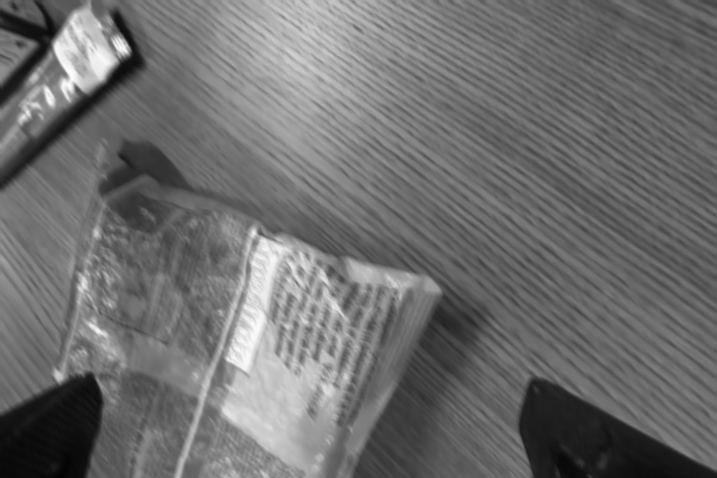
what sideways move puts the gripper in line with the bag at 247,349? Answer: 2.3 centimetres left
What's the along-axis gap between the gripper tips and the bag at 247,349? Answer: 5.6 centimetres
